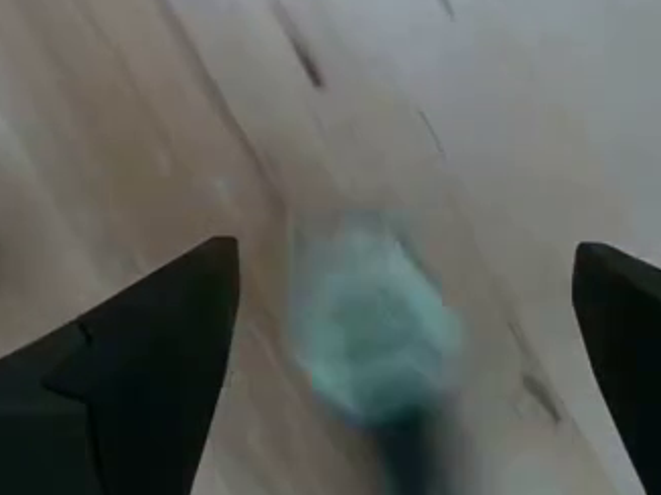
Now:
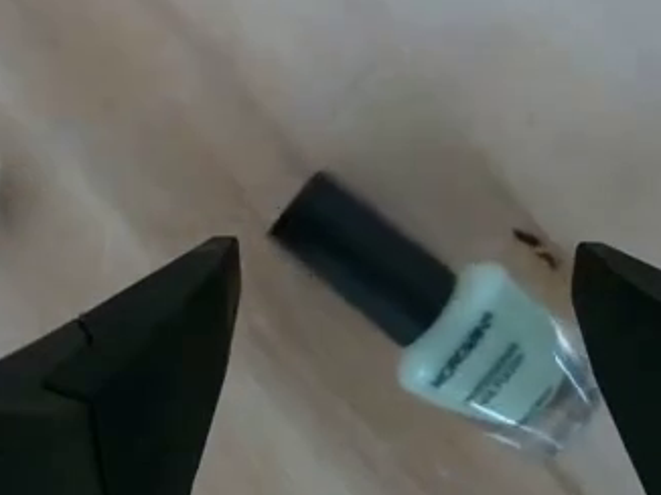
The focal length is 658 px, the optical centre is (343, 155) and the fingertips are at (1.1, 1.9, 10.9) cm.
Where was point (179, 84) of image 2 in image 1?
[212, 172]
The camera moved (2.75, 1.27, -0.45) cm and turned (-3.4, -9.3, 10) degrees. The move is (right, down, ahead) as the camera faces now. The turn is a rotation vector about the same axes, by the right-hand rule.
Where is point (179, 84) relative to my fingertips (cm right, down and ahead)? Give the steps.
In image 1: (212, 172)
Lens distortion: small
With the camera's turn undone = (212, 172) rotated by (3.4, 9.3, -10) degrees = (321, 146)
Shift in x = 321 - 179 = 142 px
Pixels from centre = 321 - 343 = -22 px
Depth = (focal length * move right - pixels from centre * move ahead) / shift = (658 * 2.75 - (-22) * (-0.45)) / 142 = (1809.5 - 9.9) / 142 = 1799.6 / 142 = 12.7 cm
Right of the camera = (x - centre x) * depth / focal length = (179 - 343) * 12.7 / 658 = -3.2 cm
Down from the camera = (y - centre y) * depth / focal length = (84 - 155) * 12.7 / 658 = -1.4 cm
Offset = (right, down, depth) - fingertips = (-3.2, -1.4, 12.7) - (1.1, 1.9, 10.9) = (-4.3, -3.3, 1.8) cm
Would closing now pinch that exact spot? no
